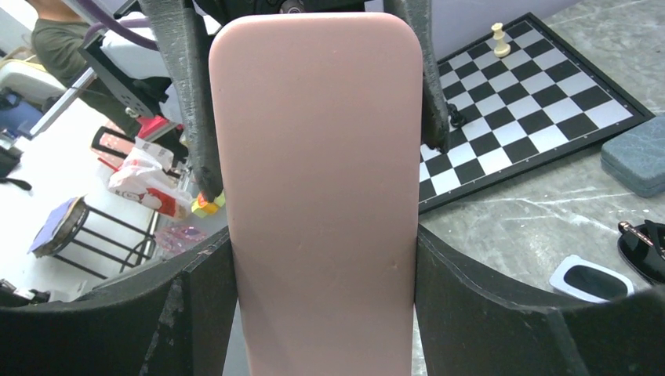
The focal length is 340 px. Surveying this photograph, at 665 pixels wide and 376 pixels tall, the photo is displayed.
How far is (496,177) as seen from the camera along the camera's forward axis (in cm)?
45.5

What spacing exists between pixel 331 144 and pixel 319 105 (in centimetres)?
1.3

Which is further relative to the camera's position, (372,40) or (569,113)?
(569,113)

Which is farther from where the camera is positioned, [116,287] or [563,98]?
[563,98]

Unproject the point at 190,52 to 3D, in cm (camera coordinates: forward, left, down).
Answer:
(13.3, 5.8, -5.3)

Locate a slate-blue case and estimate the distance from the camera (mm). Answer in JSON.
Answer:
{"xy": [637, 157], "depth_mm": 365}

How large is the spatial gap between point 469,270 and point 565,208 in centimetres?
39.7

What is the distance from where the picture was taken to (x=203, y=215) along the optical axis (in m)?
0.809

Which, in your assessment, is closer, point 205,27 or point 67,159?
point 205,27

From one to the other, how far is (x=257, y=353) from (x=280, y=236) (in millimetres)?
52

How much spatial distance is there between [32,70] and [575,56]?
9.688 feet

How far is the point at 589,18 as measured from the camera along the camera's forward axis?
0.553 meters

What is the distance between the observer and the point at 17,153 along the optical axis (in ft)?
6.442

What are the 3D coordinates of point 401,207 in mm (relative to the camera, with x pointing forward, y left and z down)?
(120, -22, 8)

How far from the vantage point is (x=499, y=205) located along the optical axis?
45.2 cm

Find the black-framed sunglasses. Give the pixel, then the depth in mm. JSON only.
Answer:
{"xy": [645, 247], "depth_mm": 335}

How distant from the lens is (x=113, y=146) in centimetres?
162.4

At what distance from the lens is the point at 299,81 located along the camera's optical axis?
108 mm

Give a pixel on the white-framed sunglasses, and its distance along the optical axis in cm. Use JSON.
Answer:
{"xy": [591, 280], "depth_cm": 33.4}

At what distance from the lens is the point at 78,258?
6.327 feet
